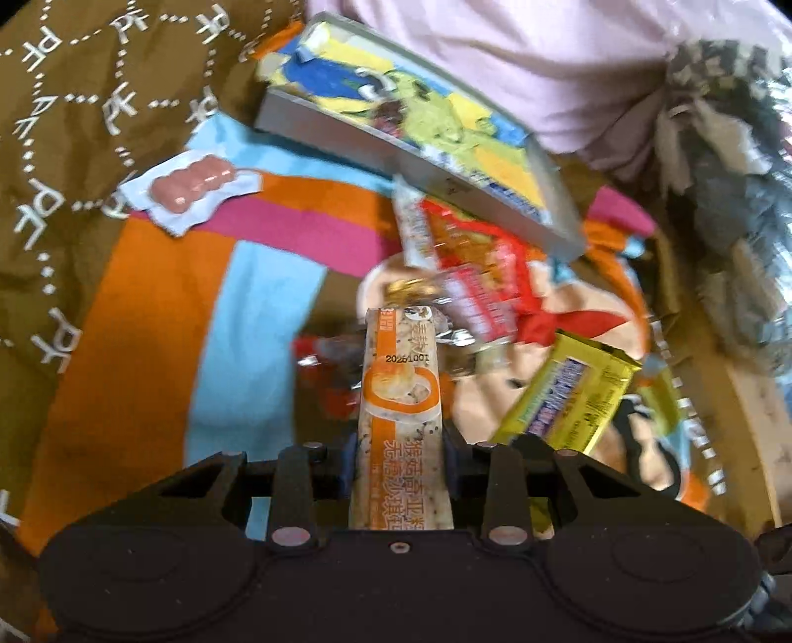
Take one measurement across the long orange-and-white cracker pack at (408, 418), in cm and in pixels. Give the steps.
Physical span ≈ 3.2 cm
Edge pixels: (358, 418), (442, 418)
Apparent span = 442 - 358 = 84 px
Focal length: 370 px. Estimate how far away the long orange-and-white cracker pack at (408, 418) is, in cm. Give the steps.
Depth = focal length × physical span / apparent span = 370 × 3.2 / 84 = 14.1 cm
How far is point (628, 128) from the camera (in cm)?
48.0
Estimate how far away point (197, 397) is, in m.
0.171
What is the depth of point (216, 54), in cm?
19.0
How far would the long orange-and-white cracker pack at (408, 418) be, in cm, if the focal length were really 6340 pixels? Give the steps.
Depth = focal length × physical span / apparent span = 6340 × 3.2 / 84 = 241.5 cm
